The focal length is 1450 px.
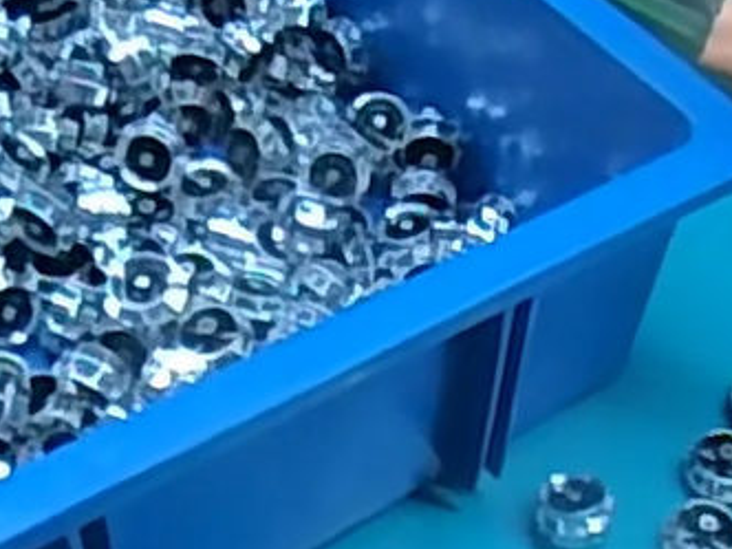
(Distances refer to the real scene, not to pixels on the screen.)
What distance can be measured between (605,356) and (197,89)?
0.625 feet

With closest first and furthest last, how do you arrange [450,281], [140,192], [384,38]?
[450,281], [140,192], [384,38]

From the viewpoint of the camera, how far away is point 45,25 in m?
0.551

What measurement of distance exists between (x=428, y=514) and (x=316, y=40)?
0.198 meters

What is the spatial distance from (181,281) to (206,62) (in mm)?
130

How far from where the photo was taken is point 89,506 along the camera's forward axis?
1.099 ft

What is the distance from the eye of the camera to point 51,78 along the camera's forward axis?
1.800 feet

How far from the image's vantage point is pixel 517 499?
0.464 m

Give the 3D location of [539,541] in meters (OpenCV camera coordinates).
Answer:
(0.054, 0.083, 0.449)

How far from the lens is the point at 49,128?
541mm

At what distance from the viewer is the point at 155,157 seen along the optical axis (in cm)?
52.5

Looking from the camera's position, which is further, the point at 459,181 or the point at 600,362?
the point at 459,181

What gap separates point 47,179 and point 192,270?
2.83 inches

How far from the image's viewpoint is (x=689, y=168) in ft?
1.360

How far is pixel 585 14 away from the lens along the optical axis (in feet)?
1.581

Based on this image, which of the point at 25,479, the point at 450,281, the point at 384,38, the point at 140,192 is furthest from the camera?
the point at 384,38

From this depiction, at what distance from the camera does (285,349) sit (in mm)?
367

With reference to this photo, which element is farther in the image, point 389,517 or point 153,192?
point 153,192

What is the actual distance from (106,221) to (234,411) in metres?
0.163

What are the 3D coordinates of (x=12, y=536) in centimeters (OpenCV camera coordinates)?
(-7.8, 5.8, 32.7)

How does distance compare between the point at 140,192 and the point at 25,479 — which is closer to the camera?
the point at 25,479

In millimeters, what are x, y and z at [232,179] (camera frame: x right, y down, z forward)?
(-49, -35, 540)

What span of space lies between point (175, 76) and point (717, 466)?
25.2cm
